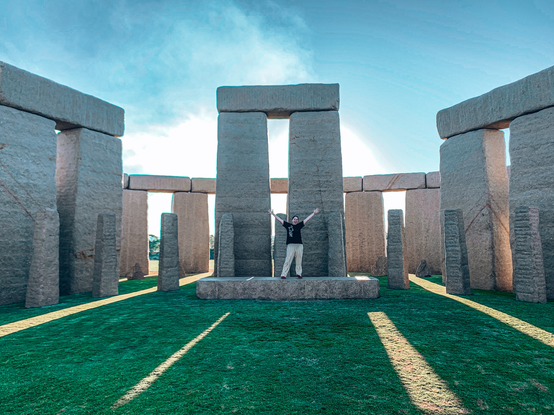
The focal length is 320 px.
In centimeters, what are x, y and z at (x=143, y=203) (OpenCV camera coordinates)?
(-465, -16, 1130)

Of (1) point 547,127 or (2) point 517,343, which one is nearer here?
(2) point 517,343

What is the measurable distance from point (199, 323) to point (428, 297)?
13.3 feet

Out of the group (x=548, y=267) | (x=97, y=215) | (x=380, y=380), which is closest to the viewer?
(x=380, y=380)

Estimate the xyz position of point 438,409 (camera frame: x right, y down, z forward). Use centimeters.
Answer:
(104, 130, 208)

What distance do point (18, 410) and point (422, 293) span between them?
19.9 feet

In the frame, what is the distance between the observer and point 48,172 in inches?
249

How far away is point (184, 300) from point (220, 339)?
2.47 meters

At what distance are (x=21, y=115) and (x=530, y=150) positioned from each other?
9.47m

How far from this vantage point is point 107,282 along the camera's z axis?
20.5ft

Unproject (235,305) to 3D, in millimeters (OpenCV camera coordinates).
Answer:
(-661, 1569, 5176)

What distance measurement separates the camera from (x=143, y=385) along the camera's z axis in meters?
2.43

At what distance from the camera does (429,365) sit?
274 cm

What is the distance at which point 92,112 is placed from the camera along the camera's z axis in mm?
7133

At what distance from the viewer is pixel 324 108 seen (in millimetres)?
7543

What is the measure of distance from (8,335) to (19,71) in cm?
480

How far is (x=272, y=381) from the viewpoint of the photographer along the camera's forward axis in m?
2.48

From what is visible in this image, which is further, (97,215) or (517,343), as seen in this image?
(97,215)

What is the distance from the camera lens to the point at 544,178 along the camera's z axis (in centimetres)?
585

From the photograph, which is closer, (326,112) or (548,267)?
(548,267)

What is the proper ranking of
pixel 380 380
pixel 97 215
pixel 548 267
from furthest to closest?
pixel 97 215 → pixel 548 267 → pixel 380 380

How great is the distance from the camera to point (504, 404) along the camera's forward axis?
2.13 meters

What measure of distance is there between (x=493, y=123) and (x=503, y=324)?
458 cm
